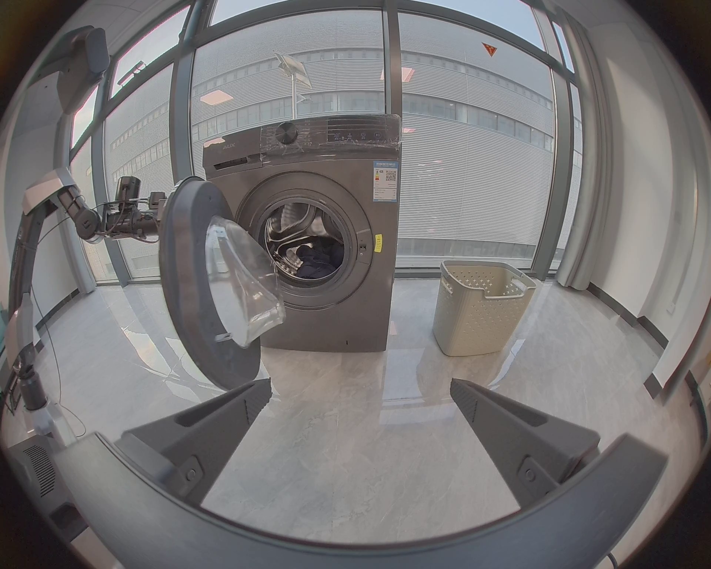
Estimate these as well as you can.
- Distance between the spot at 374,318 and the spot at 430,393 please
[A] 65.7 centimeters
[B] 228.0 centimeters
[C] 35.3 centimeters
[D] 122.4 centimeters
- [C] 35.3 centimeters
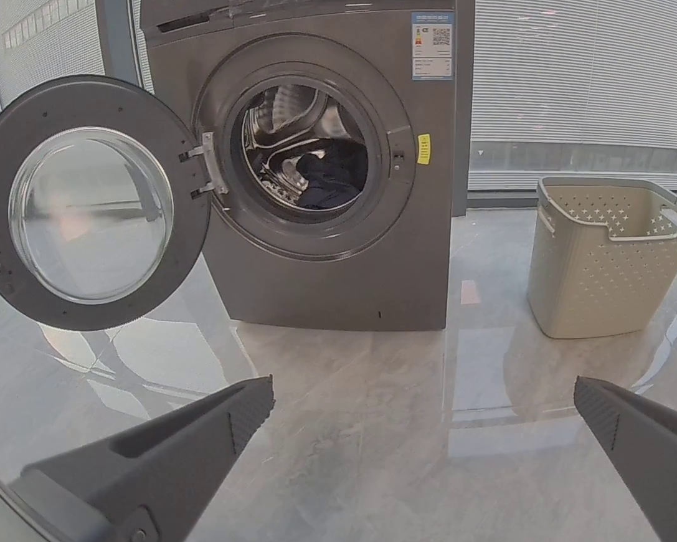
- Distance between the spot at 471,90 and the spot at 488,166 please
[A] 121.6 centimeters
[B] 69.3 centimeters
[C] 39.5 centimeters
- [C] 39.5 centimeters
